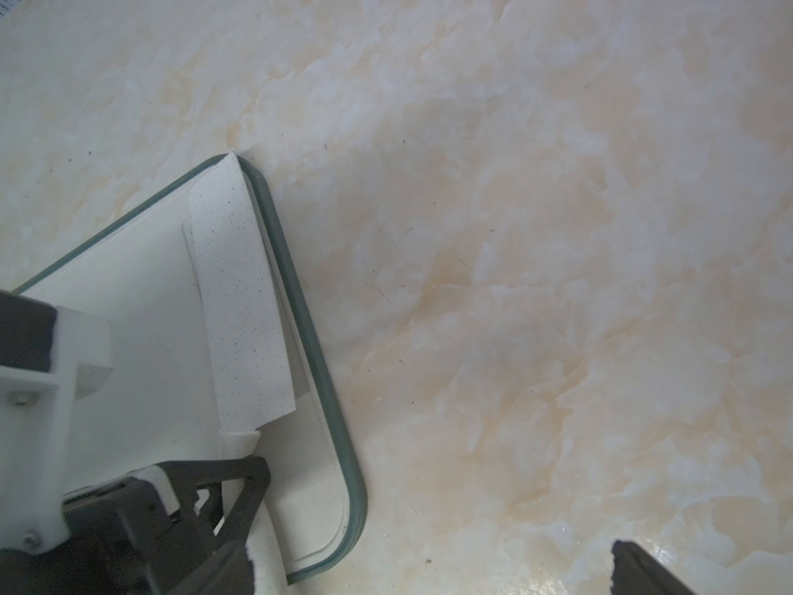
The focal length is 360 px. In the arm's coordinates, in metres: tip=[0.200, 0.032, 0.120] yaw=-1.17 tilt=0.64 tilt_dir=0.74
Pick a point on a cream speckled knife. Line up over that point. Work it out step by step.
Cream speckled knife: pixel (240, 291)
Where the gripper would land: (486, 459)
Offset right in the picture ≈ -0.166 m
Offset up in the picture ≈ 0.097 m
Picture right, in the arm's axes = (cos(yaw), sin(yaw)) = (cos(-1.17), sin(-1.17)) = (0.390, -0.921)
Picture up, in the arm's axes = (-sin(yaw), cos(yaw)) = (0.921, 0.390)
Move = offset right * picture right + offset up * picture up = -0.166 * (0.390, -0.921) + 0.097 * (0.921, 0.390) = (0.025, 0.191) m
New position = tip + move = (0.200, 0.032) + (0.025, 0.191) = (0.225, 0.223) m
Distance to move = sqrt(0.025^2 + 0.191^2) = 0.193 m
Lined up to begin with (within 0.02 m)? 0.193 >= 0.02, so no
